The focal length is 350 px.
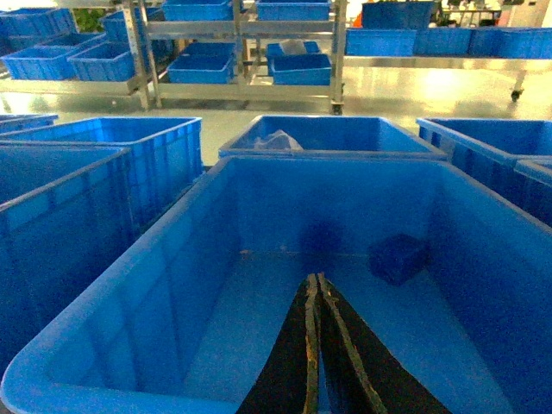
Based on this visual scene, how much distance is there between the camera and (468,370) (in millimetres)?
342

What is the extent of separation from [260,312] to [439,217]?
26.6cm

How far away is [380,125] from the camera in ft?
2.940

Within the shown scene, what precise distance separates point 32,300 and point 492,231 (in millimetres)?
466

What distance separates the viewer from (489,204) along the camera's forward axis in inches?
13.76

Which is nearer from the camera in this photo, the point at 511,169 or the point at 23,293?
the point at 23,293

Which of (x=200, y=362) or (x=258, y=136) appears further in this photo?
(x=258, y=136)

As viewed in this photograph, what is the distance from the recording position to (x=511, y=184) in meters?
0.494

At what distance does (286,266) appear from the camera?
1.698 ft

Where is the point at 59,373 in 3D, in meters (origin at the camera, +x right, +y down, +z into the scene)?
(-0.100, 0.070, 0.155)

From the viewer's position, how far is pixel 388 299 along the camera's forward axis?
0.446 metres

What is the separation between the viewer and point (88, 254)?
453mm

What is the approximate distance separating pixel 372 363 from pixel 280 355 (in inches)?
0.71

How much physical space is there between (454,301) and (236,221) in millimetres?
311

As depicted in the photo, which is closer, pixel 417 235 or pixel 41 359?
pixel 41 359

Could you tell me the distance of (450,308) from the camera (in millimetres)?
424

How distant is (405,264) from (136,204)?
0.464 m

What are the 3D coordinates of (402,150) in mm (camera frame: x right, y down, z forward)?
(240, -132, 700)

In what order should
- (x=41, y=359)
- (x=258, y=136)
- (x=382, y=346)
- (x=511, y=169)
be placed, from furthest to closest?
(x=258, y=136) > (x=511, y=169) > (x=41, y=359) > (x=382, y=346)

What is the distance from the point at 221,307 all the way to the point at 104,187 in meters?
0.241

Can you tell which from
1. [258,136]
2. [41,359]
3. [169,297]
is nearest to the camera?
[41,359]

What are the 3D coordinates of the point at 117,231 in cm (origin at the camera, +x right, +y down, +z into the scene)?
(-25.3, 2.4, 53.2)

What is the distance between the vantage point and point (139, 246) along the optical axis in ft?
0.804
